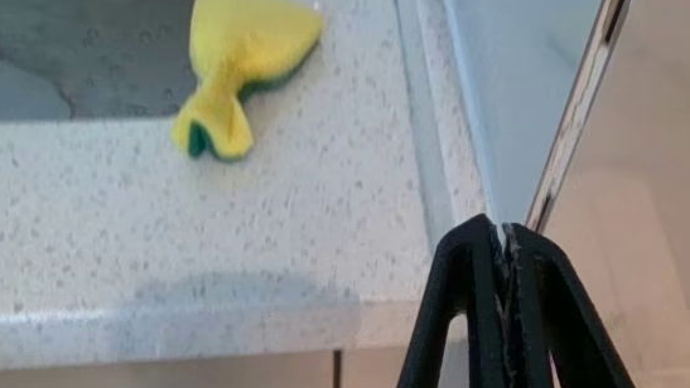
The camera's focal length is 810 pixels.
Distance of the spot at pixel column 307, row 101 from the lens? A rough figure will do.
15 in
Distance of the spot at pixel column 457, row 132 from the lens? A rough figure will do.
14 in
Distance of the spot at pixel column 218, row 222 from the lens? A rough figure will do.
14 in
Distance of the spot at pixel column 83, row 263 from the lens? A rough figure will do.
13 in
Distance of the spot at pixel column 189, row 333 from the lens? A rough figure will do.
13 in
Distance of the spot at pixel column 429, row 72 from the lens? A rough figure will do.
15 in
